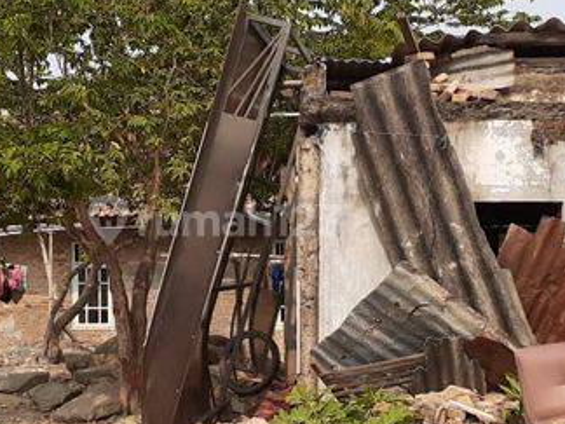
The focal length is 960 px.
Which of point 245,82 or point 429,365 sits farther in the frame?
point 245,82

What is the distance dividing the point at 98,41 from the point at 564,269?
490 cm

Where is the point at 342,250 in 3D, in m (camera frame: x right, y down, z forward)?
(0.45, 0.29, 7.21)

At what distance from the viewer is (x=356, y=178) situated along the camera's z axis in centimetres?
723

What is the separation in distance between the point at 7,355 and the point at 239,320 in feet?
21.9

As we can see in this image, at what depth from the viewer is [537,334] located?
6.88m

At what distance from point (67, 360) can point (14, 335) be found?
18.9 feet

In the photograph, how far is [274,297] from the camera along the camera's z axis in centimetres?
1077

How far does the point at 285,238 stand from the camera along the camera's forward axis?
996 centimetres

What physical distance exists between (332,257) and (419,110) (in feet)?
4.11

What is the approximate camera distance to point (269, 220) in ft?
35.7

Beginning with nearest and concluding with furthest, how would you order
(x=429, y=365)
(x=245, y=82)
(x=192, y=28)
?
(x=429, y=365), (x=245, y=82), (x=192, y=28)

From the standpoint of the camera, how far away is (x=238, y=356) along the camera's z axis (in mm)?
10424

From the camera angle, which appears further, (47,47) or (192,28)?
(192,28)

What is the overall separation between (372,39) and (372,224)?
4268mm

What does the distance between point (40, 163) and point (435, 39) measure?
318 centimetres

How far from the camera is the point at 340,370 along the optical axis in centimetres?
667

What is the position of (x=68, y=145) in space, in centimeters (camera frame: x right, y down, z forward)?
(-172, -53, 759)

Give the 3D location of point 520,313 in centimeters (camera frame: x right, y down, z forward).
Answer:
(162, 69, 667)

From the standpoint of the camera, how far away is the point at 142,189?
9861mm

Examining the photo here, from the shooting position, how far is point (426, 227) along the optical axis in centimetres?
697

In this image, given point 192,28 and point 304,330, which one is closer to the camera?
point 304,330

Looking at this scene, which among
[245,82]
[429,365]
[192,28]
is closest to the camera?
[429,365]
